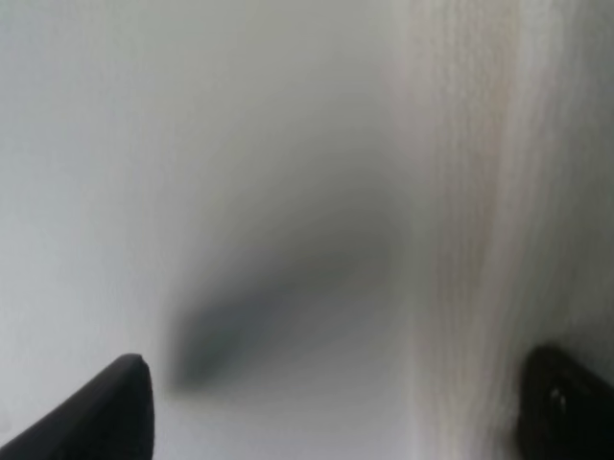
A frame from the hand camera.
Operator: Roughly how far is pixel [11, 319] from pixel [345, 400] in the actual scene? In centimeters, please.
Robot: 7.2 cm.
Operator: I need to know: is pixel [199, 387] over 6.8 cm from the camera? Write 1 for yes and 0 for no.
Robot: 1
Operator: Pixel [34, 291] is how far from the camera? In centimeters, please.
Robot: 12.1 cm.
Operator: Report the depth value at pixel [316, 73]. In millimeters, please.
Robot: 112 mm.
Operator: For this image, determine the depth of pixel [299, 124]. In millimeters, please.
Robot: 114 mm.
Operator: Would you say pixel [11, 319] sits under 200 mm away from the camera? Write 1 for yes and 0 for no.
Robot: 1
